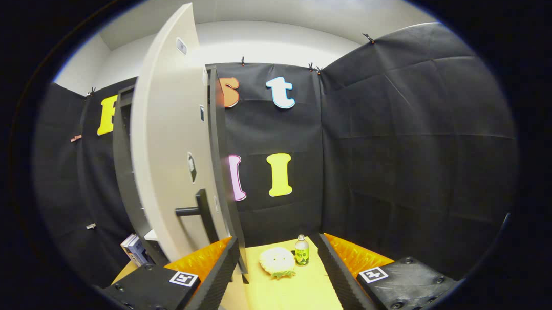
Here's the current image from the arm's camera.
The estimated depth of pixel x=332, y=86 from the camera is 1.138 m.
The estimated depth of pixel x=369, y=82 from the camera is 0.808 m.
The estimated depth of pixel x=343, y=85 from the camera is 1.023 m.
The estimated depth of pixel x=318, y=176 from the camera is 1.255 m.
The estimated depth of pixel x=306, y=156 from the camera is 1.225 m.
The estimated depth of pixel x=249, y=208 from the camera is 1.091 m.
